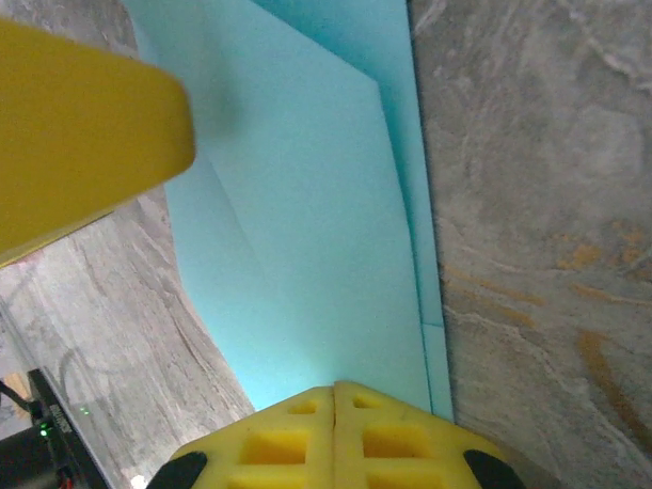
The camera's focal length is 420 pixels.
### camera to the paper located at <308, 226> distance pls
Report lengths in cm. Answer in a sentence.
From the lens, the paper located at <308, 226> is about 8.7 cm away.

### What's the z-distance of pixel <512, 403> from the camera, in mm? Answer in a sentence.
Relative to the camera, pixel <512, 403> sits at a depth of 66 mm.

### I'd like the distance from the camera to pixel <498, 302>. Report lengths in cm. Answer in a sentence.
Seen from the camera, pixel <498, 302> lies at a depth of 6.4 cm.

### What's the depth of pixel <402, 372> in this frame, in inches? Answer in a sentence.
The range from the camera to pixel <402, 372> is 3.1 in.

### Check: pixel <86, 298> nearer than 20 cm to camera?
No.

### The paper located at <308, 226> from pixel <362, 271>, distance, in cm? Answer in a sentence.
The paper located at <308, 226> and pixel <362, 271> are 1.5 cm apart.

